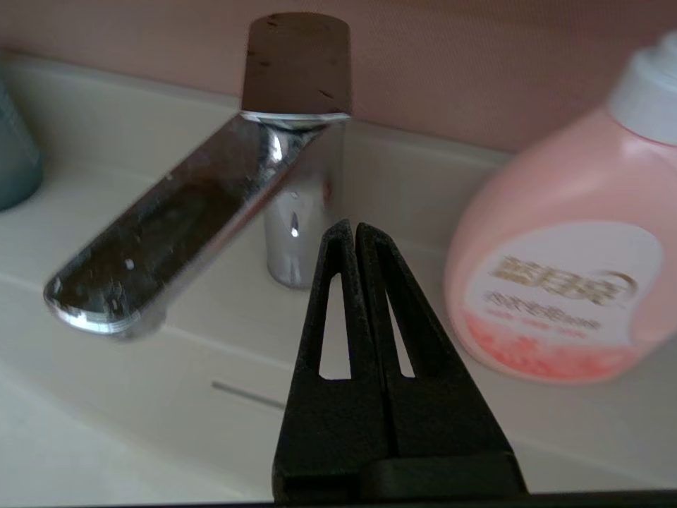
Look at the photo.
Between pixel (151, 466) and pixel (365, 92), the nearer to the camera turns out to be pixel (365, 92).
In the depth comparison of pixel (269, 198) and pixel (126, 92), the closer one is pixel (269, 198).
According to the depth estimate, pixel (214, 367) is two hundred seventy-eight millimetres from the camera.
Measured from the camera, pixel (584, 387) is two hundred forty-four millimetres away.
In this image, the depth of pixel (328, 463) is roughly sixty-eight millimetres.
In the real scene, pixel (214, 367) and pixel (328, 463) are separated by two hundred twenty-seven millimetres, point to point.
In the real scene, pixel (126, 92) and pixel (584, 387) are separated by three hundred thirty-four millimetres, point to point.
